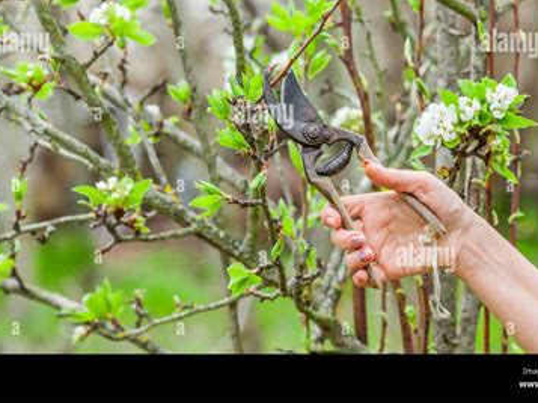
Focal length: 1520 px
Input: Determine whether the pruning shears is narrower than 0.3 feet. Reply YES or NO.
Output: YES
